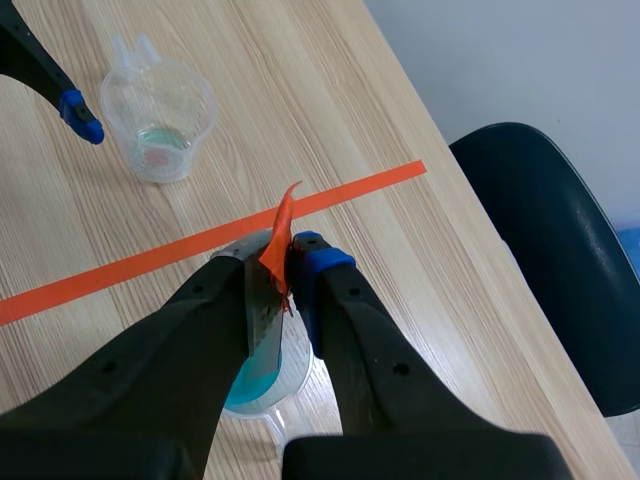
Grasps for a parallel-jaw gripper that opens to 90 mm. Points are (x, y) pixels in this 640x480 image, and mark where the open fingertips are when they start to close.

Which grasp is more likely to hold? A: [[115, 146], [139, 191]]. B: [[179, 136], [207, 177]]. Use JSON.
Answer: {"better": "B", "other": "slips"}

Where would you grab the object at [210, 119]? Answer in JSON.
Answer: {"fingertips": [[184, 140], [205, 171]]}

